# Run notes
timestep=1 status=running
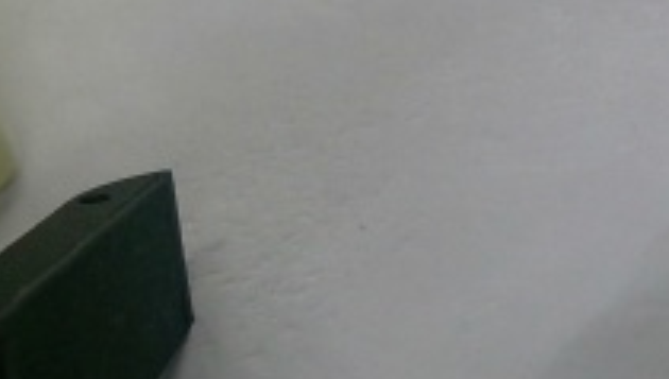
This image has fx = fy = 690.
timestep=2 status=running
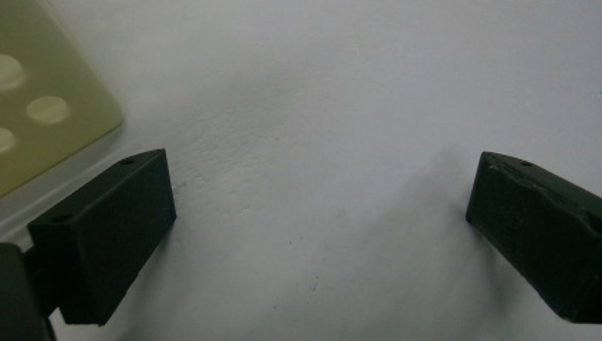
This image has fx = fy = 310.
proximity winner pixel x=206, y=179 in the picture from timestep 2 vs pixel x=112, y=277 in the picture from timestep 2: Pixel x=112, y=277 in the picture from timestep 2
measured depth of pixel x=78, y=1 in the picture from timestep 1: 136 millimeters
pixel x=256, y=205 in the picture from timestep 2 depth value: 100 millimeters
